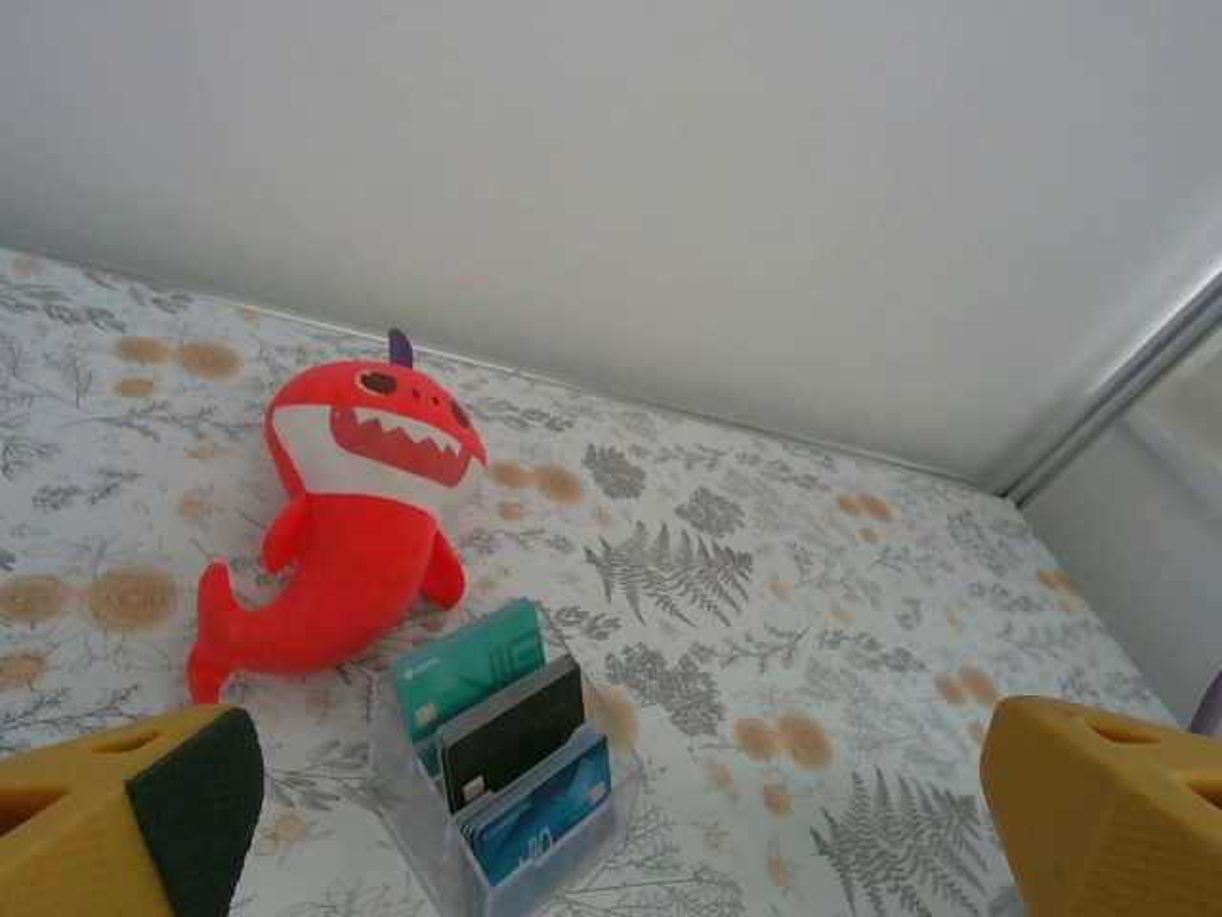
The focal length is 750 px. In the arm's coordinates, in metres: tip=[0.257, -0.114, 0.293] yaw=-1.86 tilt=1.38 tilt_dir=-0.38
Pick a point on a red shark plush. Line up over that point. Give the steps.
Red shark plush: at (354, 507)
Going straight down, the gripper lands: below the image
Offset right in the image ≈ -0.055 m
Offset up in the image ≈ 0.242 m
Image right, in the arm's axes = (cos(yaw), sin(yaw)) = (cos(-1.86), sin(-1.86)) = (-0.285, -0.958)
Image up, in the arm's axes = (-sin(yaw), cos(yaw)) = (0.958, -0.285)
Move = offset right × image right + offset up × image up = -0.055 × (-0.285, -0.958) + 0.242 × (0.958, -0.285) = (0.248, -0.016) m
Target = tip + move = (0.257, -0.114) + (0.248, -0.016) = (0.505, -0.130) m
Distance to move = √(0.248² + (-0.016)²) = 0.249 m
Lined up already (within 0.02 m)? 0.249 ≥ 0.02, so no
